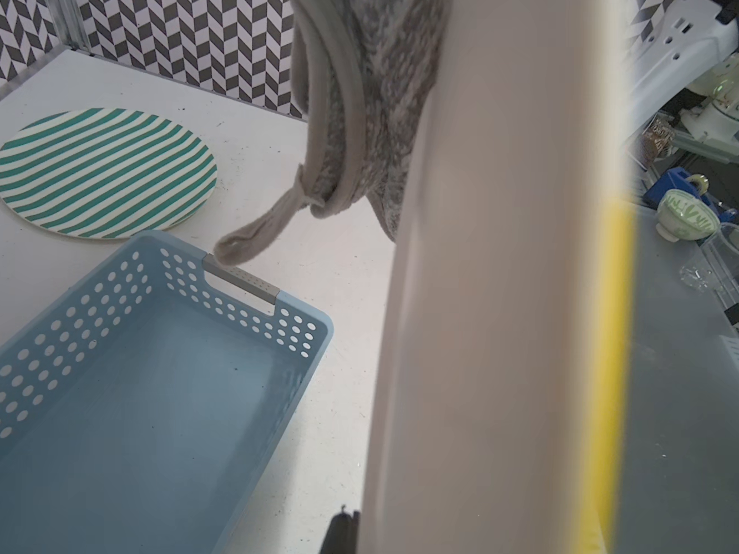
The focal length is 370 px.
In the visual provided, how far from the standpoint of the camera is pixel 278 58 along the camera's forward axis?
663 mm

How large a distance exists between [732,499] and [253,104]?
842 millimetres

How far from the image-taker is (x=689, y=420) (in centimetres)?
49.7

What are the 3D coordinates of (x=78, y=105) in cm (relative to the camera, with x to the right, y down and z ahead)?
(-43.8, -24.1, 54.7)

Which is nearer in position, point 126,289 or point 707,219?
point 126,289

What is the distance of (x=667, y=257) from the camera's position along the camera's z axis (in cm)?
70.0

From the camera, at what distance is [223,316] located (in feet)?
1.30

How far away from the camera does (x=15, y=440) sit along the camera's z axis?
281 millimetres

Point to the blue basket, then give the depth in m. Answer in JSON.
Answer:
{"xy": [74, 420], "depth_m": 0.307}

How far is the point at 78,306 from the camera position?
303mm

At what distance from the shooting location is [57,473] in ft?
0.92

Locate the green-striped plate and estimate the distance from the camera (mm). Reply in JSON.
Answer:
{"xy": [104, 170], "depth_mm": 484}

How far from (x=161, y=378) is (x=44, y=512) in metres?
0.13

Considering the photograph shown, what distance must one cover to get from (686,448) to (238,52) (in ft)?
2.79

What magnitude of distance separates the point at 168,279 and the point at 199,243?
8.2 cm

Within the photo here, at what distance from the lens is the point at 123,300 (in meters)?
0.35

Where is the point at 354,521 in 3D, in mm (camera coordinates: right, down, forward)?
(-3, 48, 75)

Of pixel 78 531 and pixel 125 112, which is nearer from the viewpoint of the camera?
pixel 78 531

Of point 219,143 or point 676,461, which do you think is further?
point 219,143
